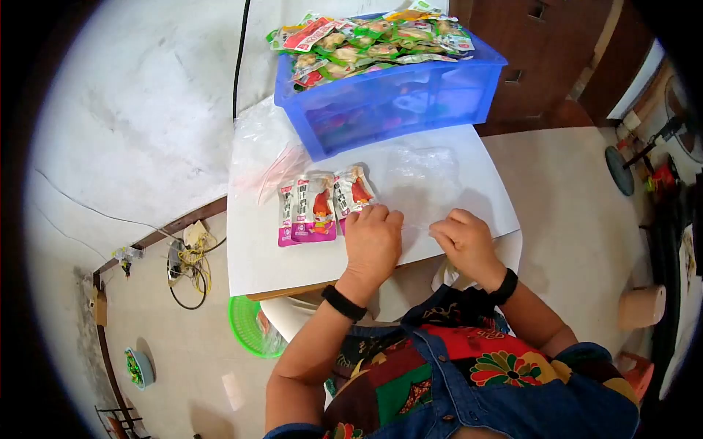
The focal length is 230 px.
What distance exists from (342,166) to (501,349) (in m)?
0.422

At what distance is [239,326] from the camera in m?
0.797

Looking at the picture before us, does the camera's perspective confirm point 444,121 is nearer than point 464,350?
No

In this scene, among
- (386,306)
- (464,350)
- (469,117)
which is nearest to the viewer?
(464,350)

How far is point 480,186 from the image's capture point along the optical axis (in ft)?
1.321

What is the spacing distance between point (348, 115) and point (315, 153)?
102 mm

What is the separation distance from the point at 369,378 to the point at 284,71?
51.3cm

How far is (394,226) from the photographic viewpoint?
29.6 centimetres

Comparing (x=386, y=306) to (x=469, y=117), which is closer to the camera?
(x=469, y=117)

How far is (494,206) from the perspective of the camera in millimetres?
391

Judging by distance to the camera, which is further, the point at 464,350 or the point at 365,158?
the point at 365,158

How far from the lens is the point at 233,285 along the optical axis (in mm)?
404

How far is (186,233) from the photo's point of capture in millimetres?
1022

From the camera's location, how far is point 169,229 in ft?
3.360

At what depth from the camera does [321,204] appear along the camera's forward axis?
0.415 metres

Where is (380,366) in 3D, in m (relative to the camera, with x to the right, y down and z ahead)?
(0.015, 0.183, 0.249)

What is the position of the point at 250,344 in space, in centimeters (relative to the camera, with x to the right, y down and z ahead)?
(-51.2, 51.9, 78.1)

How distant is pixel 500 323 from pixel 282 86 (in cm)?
62.7

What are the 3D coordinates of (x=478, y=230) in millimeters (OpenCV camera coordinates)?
(156, 8, 293)

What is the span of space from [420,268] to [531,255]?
55.9 cm

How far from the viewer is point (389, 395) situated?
0.195 meters

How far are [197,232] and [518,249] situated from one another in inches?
56.14

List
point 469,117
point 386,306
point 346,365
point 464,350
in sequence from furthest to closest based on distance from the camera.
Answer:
point 386,306 > point 469,117 > point 346,365 > point 464,350
